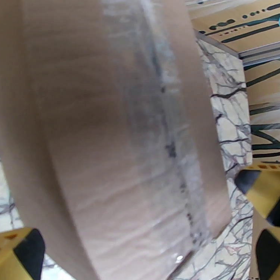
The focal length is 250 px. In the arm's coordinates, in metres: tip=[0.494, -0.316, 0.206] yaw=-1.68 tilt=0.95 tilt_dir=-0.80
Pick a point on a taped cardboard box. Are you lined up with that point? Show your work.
Taped cardboard box: at (84, 107)
Where the gripper would land, going straight down: (102, 227)
Error right in the image ~ -0.012 m
Error up in the image ~ 0.056 m
Image right, in the arm's axes = (cos(yaw), sin(yaw)) = (cos(-1.68), sin(-1.68)) = (-0.109, -0.994)
Image up, in the arm's axes = (-sin(yaw), cos(yaw)) = (0.994, -0.109)
Move = error right * image right + error up * image up = -0.012 * (-0.109, -0.994) + 0.056 * (0.994, -0.109) = (0.057, 0.006) m
Goal = tip + move = (0.494, -0.316) + (0.057, 0.006) = (0.551, -0.310) m
Length of the move = sqrt(0.057**2 + 0.006**2) = 0.057 m
Lined up (within 0.02 m)? 0.057 >= 0.02, so no
